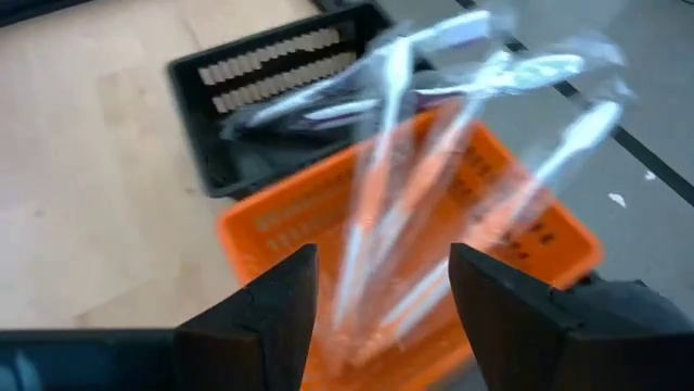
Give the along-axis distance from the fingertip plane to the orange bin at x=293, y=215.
Approximately 81 millimeters.
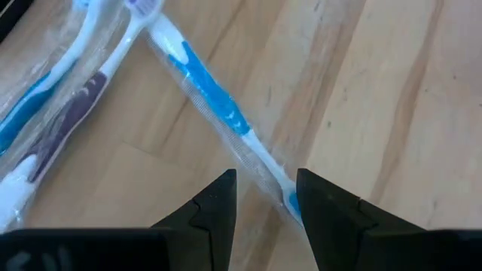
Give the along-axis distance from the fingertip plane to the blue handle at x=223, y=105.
Approximately 29 millimeters.
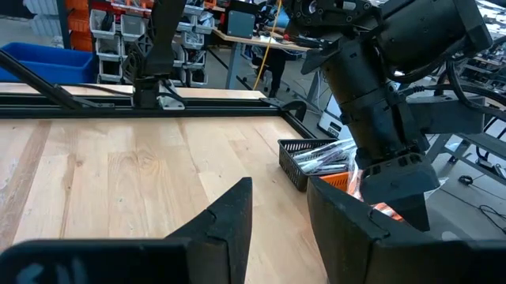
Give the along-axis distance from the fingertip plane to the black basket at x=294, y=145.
Approximately 398 millimeters.
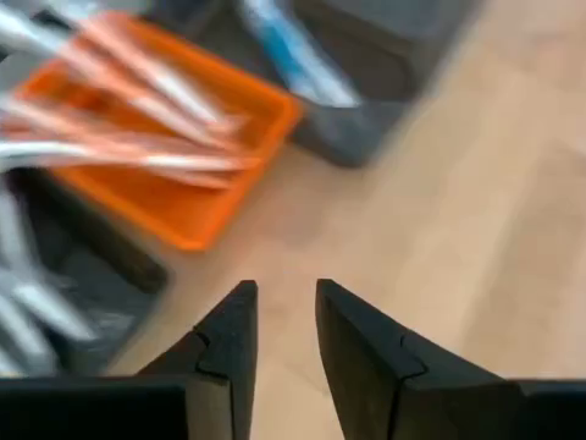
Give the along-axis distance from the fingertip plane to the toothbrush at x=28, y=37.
Approximately 166 millimeters.
